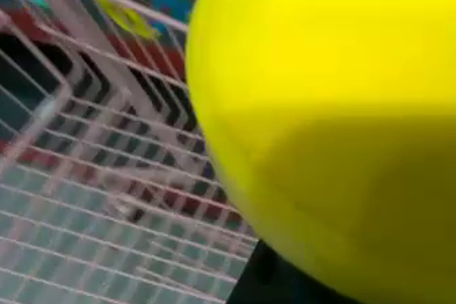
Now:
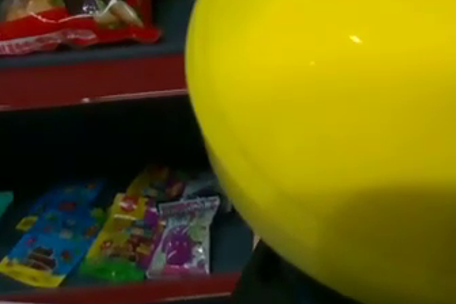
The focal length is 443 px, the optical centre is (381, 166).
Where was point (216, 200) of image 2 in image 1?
hidden
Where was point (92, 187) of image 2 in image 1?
out of view
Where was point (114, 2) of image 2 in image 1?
out of view
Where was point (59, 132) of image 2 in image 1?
out of view
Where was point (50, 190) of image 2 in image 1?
out of view
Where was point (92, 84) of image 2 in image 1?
out of view
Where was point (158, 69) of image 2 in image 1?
out of view
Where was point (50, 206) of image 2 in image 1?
out of view
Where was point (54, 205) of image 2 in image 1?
out of view
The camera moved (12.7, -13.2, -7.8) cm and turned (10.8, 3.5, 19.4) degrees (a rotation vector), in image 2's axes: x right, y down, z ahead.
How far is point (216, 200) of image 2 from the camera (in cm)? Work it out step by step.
In image 1: hidden, so can't triangulate
Depth by eye ≈ 77.9 cm
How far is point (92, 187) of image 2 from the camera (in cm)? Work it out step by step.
In image 1: out of view, so can't triangulate
Depth by eye ≈ 83.0 cm
